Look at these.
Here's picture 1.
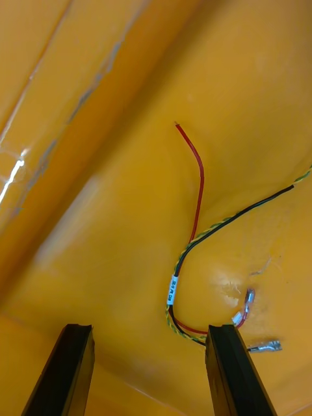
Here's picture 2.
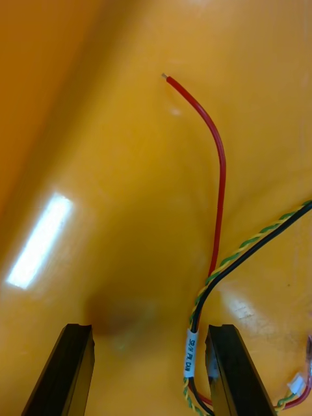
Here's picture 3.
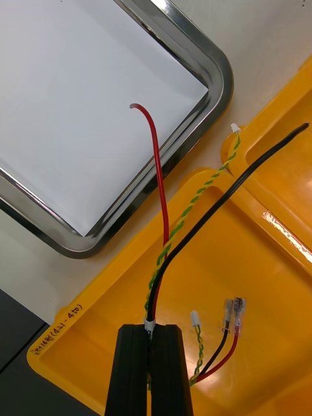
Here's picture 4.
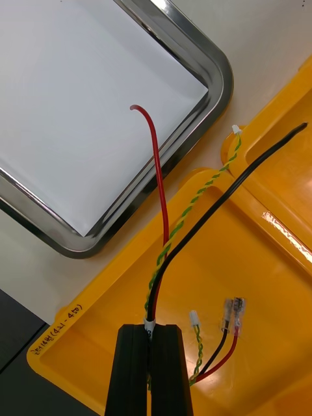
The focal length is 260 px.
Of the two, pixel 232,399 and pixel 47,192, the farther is pixel 232,399.
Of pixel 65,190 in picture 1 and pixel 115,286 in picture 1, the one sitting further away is pixel 115,286 in picture 1.
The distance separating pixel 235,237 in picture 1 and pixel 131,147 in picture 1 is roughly 0.083 metres.
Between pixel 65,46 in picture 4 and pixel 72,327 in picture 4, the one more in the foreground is pixel 65,46 in picture 4.
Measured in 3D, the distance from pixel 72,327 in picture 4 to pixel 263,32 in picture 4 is 0.405 metres.
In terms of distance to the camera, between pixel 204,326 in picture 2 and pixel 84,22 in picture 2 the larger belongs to pixel 204,326 in picture 2.
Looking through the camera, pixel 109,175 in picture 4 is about 0.285 metres away.
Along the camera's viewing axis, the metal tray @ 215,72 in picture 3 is 0.229 metres out.
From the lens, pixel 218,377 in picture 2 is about 0.081 metres away.
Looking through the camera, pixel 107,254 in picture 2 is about 0.098 metres away.
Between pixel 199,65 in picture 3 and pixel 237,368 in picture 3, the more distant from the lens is pixel 237,368 in picture 3.
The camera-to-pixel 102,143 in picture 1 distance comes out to 0.140 metres.
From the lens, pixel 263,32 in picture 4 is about 0.242 metres away.
